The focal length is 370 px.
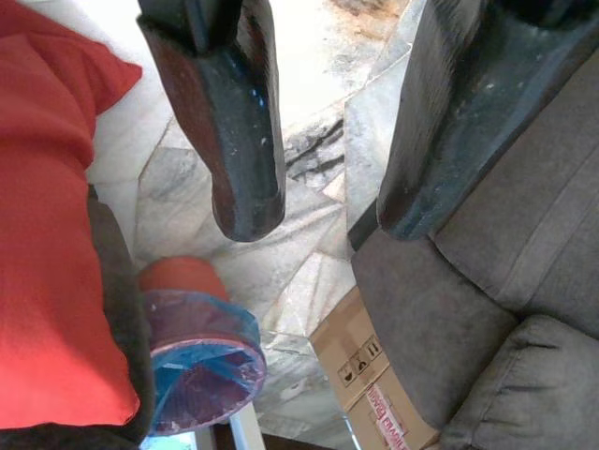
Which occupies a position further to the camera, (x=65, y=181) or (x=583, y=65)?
(x=583, y=65)

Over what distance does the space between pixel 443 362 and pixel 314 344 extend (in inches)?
21.55

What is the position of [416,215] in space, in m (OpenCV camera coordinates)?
(0.026, -0.003, 0.083)

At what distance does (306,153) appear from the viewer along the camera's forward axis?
0.76 meters

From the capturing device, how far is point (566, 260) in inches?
20.64

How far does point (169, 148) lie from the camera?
662mm

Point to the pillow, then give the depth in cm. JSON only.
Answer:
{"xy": [47, 234], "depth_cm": 25.9}

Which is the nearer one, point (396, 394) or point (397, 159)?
point (397, 159)

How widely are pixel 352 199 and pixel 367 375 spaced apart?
0.44 metres

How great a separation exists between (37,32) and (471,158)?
1.970 feet

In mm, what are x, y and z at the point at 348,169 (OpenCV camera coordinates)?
(103, -133, 815)

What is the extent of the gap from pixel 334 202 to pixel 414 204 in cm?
78.2

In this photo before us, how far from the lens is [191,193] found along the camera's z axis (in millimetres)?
729

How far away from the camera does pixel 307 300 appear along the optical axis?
102.4 centimetres

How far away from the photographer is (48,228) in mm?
264

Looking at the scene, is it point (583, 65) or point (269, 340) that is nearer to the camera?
point (583, 65)

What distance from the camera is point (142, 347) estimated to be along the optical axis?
403 mm

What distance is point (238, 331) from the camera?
637 mm
